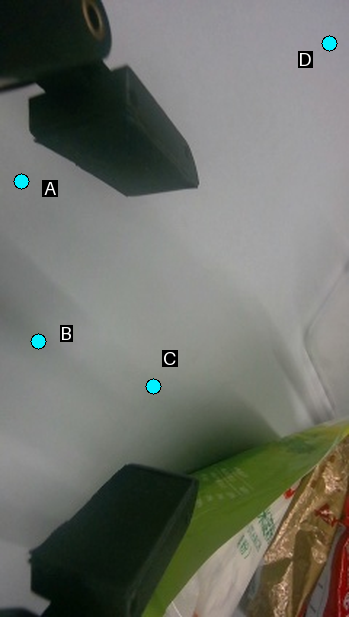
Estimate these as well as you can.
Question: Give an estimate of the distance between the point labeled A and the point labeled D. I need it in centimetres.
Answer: 27.1 cm

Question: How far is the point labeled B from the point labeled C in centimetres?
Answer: 6.7 cm

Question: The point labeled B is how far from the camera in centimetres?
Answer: 13.6 cm

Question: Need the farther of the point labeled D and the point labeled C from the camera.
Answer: the point labeled D

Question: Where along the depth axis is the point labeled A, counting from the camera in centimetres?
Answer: 12.6 cm

